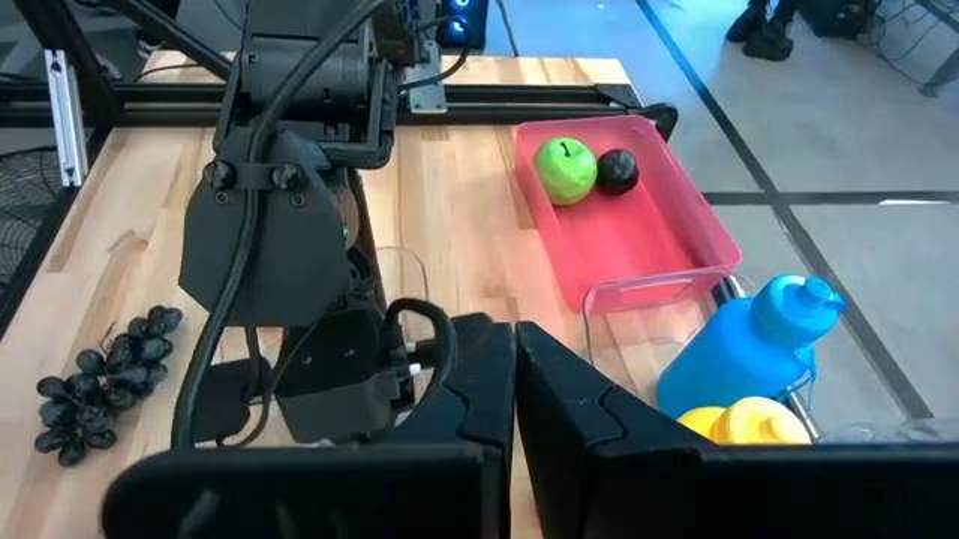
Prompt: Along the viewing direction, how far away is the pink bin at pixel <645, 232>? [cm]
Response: 60.5 centimetres.

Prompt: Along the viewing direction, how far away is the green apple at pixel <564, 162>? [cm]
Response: 56.8 centimetres.

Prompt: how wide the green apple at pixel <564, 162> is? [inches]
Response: That'd be about 2.8 inches.

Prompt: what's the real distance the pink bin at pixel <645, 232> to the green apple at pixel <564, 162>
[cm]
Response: Around 13.9 centimetres.

